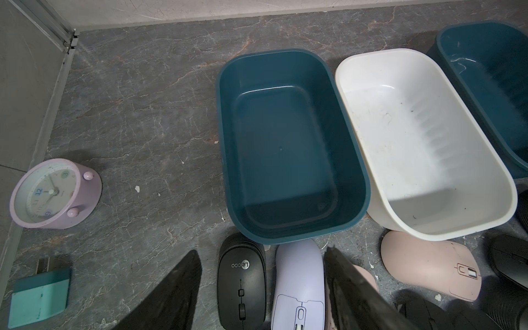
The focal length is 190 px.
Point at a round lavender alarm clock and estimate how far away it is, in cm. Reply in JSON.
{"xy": [55, 195], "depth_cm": 24.4}
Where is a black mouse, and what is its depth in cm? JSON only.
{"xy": [241, 276], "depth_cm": 21.0}
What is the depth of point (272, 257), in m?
0.243
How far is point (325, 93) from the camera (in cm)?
27.4
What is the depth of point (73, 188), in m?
0.248
